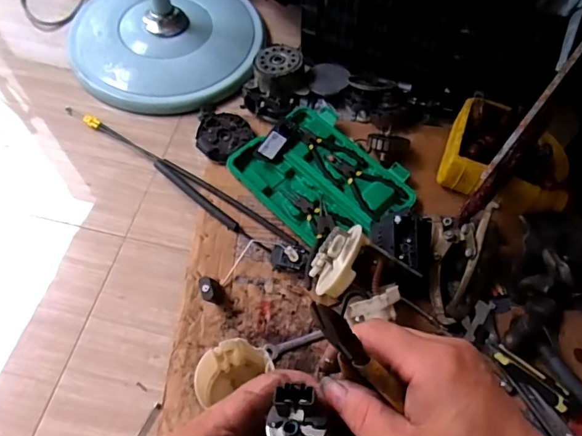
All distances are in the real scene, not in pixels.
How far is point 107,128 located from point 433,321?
0.71m

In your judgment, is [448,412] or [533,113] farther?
[533,113]

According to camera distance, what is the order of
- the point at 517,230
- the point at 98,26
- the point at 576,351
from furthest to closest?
1. the point at 98,26
2. the point at 517,230
3. the point at 576,351

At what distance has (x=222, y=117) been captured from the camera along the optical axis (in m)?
0.98

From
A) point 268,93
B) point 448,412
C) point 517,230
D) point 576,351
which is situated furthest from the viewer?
point 268,93

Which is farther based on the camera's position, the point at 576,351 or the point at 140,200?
the point at 140,200

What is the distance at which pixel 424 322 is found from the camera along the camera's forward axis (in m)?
0.78

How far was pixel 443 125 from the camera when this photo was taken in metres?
1.00

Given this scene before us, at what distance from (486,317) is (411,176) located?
0.29 metres

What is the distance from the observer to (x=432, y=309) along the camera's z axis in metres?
0.78

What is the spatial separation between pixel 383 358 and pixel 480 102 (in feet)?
2.47

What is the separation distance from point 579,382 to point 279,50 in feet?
2.67

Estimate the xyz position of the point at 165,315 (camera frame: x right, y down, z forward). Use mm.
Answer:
(-200, 156, 802)

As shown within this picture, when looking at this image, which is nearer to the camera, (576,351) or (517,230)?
(576,351)

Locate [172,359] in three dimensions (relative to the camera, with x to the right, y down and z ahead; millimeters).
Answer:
(-178, 213, 750)

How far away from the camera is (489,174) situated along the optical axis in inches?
29.72

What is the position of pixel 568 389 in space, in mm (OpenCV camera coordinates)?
(423, 262, 713)

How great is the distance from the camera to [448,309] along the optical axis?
76.7 cm

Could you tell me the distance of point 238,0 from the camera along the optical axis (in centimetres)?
115.5

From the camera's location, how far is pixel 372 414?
0.24 metres

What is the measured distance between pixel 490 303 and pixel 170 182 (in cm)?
60.8

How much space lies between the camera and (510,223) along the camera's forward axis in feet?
2.86
